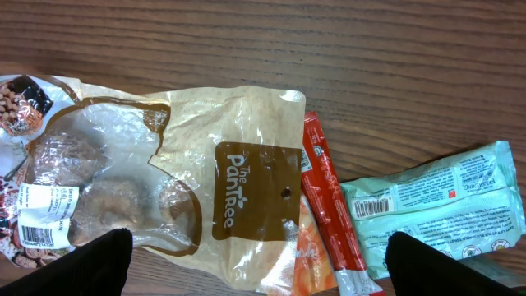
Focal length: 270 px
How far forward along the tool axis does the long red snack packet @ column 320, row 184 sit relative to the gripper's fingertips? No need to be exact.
10 centimeters
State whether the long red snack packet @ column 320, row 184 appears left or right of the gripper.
right
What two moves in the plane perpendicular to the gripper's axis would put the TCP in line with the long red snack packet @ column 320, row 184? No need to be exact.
right 4 centimeters, down 4 centimeters
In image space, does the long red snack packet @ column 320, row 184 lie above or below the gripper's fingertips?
above
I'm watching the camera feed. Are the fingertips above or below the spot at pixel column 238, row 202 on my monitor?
below
